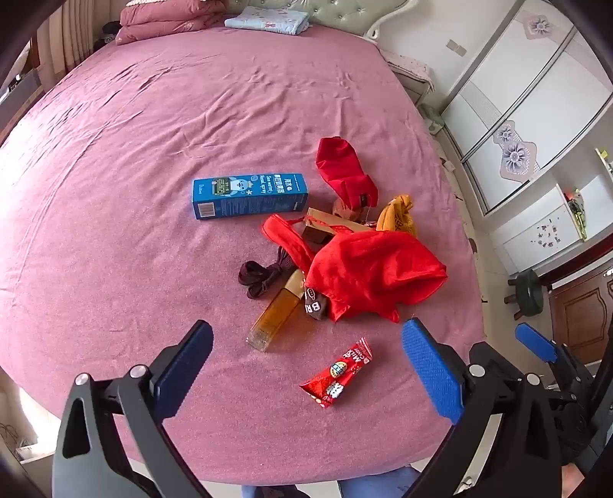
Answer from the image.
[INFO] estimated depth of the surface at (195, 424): 22.2cm
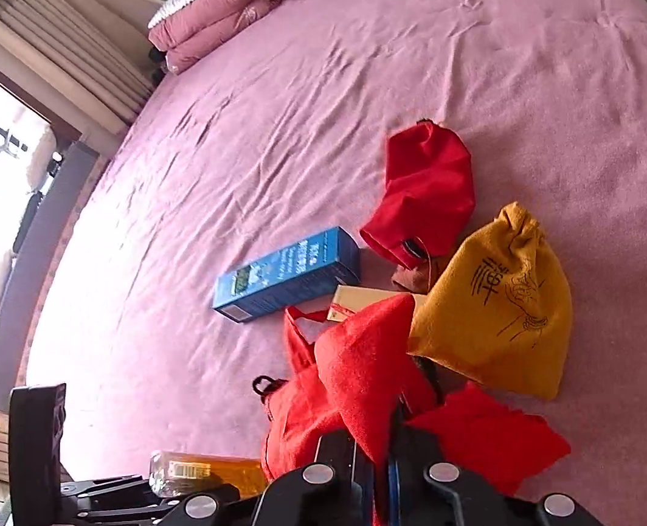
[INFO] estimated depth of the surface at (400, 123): 46.8cm
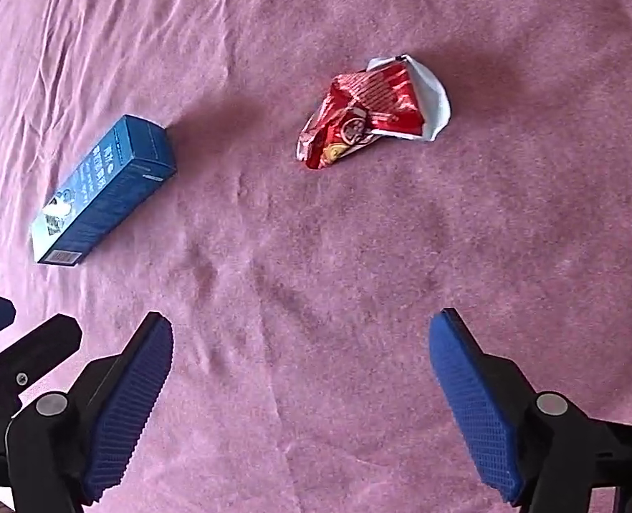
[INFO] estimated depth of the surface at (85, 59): 41.7cm
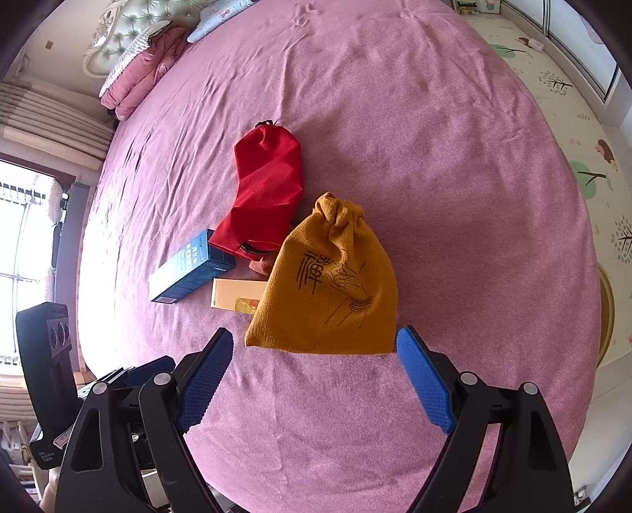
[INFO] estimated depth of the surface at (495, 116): 18.3cm
